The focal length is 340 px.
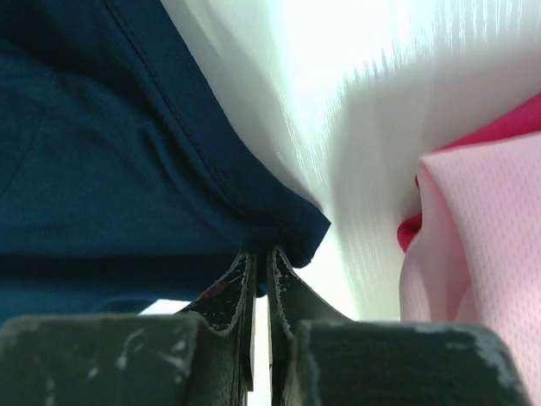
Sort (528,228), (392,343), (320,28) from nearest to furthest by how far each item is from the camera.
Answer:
(392,343) < (528,228) < (320,28)

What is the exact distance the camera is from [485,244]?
69 millimetres

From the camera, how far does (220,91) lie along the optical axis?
12.0cm

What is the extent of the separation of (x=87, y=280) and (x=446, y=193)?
15.9 cm

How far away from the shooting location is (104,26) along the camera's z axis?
0.362 feet

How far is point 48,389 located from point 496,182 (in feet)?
0.271

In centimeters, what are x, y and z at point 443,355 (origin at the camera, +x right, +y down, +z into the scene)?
(1.6, 1.5, 3.2)

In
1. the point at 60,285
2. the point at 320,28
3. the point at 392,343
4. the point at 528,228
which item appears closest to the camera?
the point at 392,343

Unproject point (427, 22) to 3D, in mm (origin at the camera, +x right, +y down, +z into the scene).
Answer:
(50, -58, 107)

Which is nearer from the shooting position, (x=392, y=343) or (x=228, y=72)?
(x=392, y=343)

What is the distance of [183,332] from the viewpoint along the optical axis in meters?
0.033

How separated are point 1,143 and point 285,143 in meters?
0.112

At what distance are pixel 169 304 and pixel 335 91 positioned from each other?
0.423 ft

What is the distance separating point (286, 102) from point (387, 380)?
105mm

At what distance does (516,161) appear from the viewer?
0.072 m

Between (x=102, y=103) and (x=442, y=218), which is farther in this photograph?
(x=102, y=103)

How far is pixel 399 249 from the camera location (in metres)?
0.155

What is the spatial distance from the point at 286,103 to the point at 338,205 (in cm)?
4.9

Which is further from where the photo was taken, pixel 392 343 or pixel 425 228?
pixel 425 228

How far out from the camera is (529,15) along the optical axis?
0.346ft

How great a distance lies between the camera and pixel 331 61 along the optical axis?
11.4 cm

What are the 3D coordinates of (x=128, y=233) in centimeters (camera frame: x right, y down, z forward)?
(-6.3, 1.4, 15.0)

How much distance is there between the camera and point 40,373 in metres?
0.030
